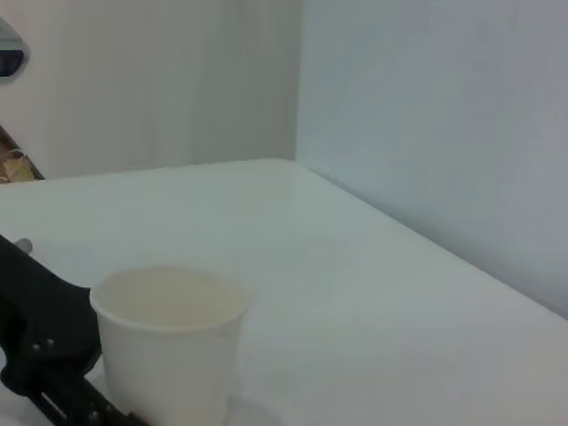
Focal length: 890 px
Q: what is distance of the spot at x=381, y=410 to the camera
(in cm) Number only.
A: 46.8
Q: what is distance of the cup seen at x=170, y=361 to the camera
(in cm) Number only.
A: 36.8
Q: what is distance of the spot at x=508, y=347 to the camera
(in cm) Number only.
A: 54.3
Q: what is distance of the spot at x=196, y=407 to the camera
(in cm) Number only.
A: 38.5
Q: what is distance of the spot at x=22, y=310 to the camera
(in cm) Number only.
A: 38.4
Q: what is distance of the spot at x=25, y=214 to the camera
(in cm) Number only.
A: 68.7
